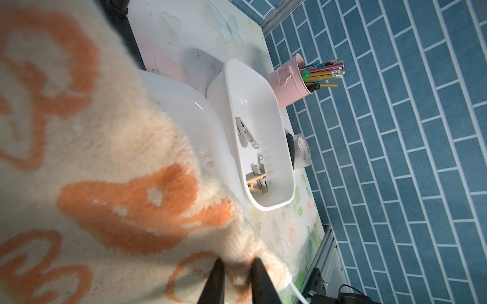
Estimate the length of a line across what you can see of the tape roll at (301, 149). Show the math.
Real size ≈ 9.3 cm
Edges: (302, 135), (302, 167)
Size in pixels = 167 − 135 = 32 px
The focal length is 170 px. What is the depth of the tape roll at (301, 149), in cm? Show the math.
Distance from the camera = focal length × real size ÷ size in pixels = 170 × 9.3 ÷ 32 = 49.4 cm
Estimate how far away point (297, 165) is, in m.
0.483
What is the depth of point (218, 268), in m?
0.080
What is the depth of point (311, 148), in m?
0.619
